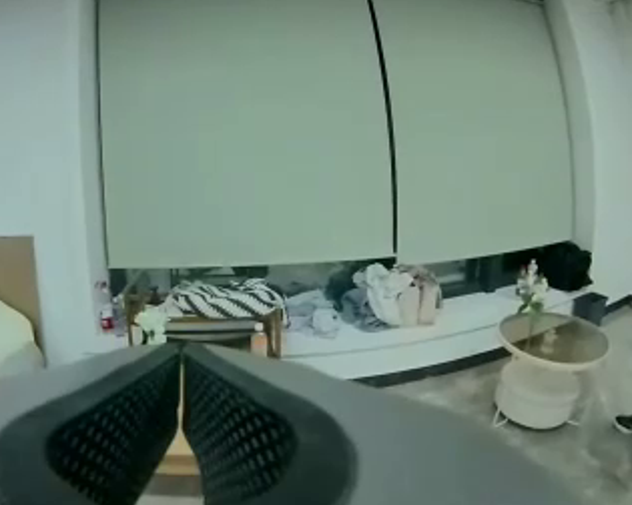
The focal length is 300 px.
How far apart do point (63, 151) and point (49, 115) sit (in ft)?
0.792

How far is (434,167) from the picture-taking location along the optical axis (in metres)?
1.988

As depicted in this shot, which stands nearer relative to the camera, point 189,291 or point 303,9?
point 189,291

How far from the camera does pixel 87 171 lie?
1278mm

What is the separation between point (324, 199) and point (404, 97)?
824mm

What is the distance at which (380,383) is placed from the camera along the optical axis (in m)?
1.957

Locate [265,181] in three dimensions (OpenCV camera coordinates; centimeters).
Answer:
(-26.8, -39.9, 170.1)

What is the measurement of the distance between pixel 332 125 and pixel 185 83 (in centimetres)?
89.4

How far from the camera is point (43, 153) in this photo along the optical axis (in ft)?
3.699

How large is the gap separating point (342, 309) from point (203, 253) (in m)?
0.926

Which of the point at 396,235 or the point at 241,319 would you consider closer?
the point at 241,319

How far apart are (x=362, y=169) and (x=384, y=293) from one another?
0.719 meters

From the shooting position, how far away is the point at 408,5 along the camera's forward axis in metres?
1.759

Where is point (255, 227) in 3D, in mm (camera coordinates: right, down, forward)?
(-334, -139, 1735)

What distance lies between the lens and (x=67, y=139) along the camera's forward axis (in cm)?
115.8

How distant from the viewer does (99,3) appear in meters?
1.172

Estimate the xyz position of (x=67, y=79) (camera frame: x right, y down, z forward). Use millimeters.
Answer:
(-1268, -939, 1084)

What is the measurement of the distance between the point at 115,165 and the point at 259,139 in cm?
87.3

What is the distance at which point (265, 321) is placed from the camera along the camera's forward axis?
1365 millimetres

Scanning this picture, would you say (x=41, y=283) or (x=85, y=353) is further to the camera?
(x=85, y=353)

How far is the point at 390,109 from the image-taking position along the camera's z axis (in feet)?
6.028
